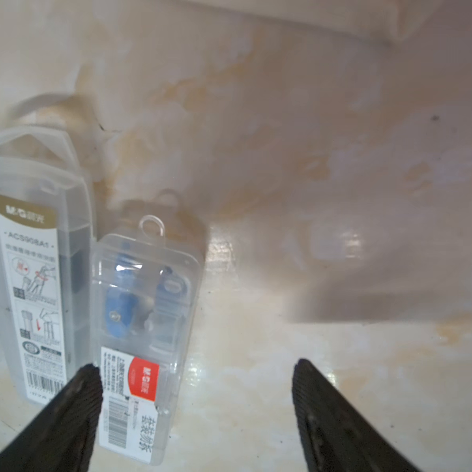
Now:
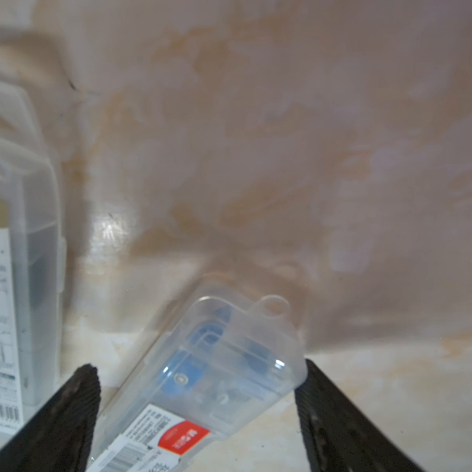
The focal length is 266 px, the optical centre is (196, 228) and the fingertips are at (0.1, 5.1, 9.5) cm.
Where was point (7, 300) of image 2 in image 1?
[56, 285]
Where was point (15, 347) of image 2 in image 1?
[61, 326]
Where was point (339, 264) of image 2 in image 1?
[321, 253]
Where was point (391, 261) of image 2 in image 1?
[368, 249]
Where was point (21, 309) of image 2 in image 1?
[65, 293]
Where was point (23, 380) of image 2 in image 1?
[67, 356]
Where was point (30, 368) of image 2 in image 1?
[72, 345]
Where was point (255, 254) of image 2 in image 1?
[248, 246]
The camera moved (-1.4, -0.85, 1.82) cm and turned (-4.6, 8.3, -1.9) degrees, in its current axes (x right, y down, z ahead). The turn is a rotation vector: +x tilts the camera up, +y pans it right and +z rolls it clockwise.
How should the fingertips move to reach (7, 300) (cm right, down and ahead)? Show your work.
Match in image 1: (56, 285)
Lens distortion: small
With the camera's turn undone = (56, 285) rotated by (4.6, -8.3, 1.9) degrees = (3, 262)
Disparity in y = 262 - 300 = -38 px
Pixels from centre = 262 - 228 = 34 px
Depth = (focal length * move down - pixels from centre * move ahead) / disparity = (266 * (-0.85) - 34 * 1.82) / (-38) = (-226.1 - 61.88) / (-38) = -287.98 / (-38) = 7.6 cm
Right of the camera ≈ -5.4 cm
Down from the camera ≈ 1.9 cm
From the fingertips = (right, down, depth) - fingertips = (-5.4, 1.9, 7.6) - (0.1, 5.1, 9.5) = (-5.5, -3.2, -1.9) cm
Between the fingers? no
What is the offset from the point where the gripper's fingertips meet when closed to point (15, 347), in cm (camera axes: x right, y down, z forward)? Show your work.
Match in image 1: (61, 326)
Lens distortion: small
With the camera's turn undone = (61, 326) rotated by (4.6, -8.3, 1.9) degrees = (10, 305)
Disparity in y = 305 - 347 = -42 px
Pixels from centre = 305 - 228 = 77 px
Depth = (focal length * move down - pixels from centre * move ahead) / disparity = (266 * (-0.85) - 77 * 1.82) / (-42) = (-226.1 - 140.14) / (-42) = -366.24 / (-42) = 8.7 cm
Right of the camera ≈ -5.9 cm
Down from the camera ≈ 3.7 cm
From the fingertips = (right, down, depth) - fingertips = (-5.9, 3.7, 8.7) - (0.1, 5.1, 9.5) = (-6.0, -1.4, -0.8) cm
Between the fingers? no
